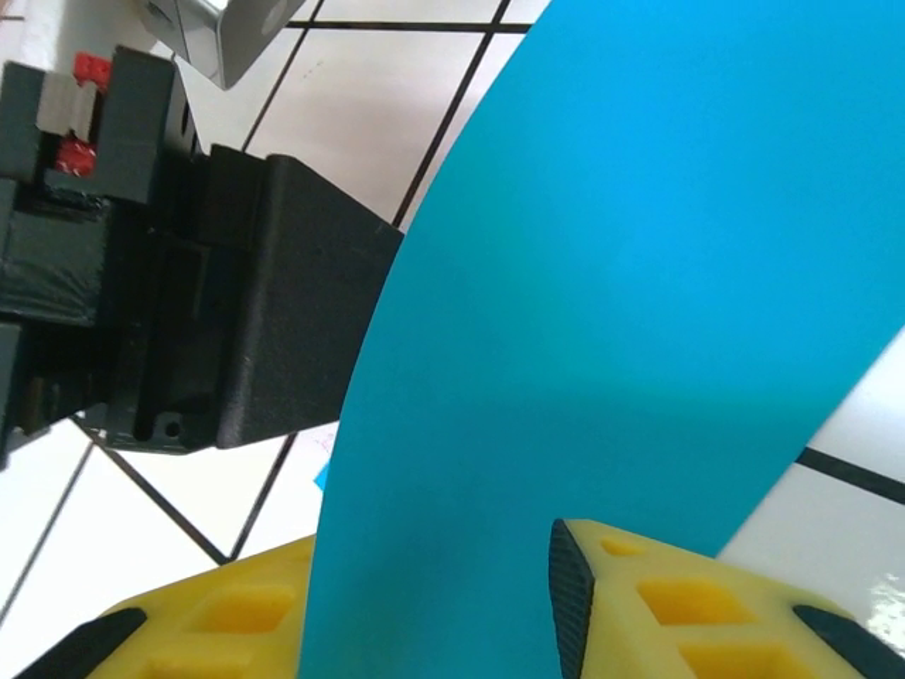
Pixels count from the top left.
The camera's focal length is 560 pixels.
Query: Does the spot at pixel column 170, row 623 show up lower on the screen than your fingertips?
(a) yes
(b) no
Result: (a)
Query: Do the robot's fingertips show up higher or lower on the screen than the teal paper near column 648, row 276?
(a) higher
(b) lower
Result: (b)
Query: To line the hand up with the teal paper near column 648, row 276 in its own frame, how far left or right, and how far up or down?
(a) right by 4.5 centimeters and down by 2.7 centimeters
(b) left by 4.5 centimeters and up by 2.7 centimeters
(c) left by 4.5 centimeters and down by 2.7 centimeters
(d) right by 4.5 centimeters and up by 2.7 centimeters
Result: (d)
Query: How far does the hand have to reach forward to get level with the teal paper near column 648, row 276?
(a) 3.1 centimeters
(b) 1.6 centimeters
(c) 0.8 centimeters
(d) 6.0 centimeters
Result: (d)
